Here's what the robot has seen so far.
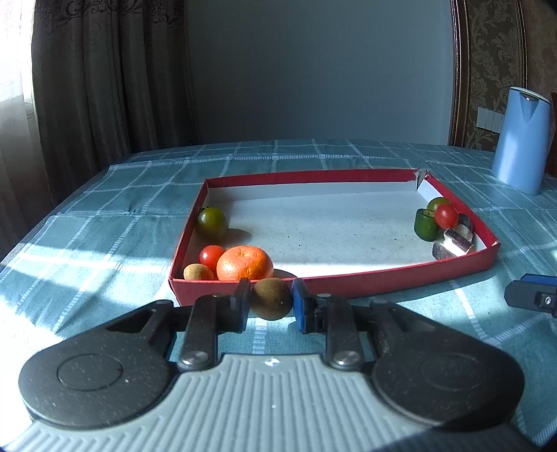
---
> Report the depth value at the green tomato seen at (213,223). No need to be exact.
252 mm
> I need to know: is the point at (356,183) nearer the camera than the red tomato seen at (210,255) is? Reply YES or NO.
NO
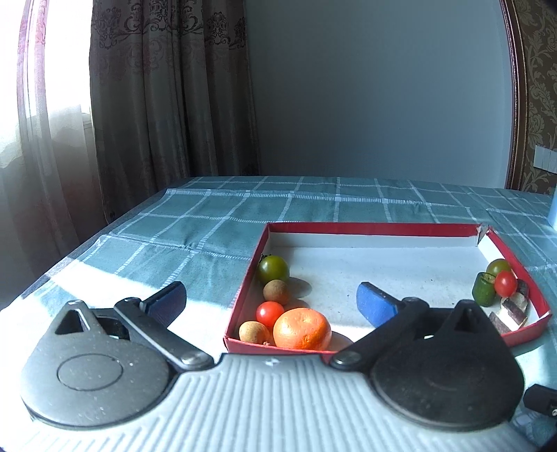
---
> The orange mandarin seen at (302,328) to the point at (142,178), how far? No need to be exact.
817 mm
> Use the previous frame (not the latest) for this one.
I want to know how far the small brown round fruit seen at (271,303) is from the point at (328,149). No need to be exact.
479 mm
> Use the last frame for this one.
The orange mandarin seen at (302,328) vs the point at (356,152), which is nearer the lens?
The orange mandarin seen at (302,328)
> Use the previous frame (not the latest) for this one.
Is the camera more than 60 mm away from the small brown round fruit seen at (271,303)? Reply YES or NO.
YES
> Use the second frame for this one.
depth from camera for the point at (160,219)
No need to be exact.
447 mm
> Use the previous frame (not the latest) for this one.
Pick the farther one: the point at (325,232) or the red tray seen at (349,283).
The point at (325,232)
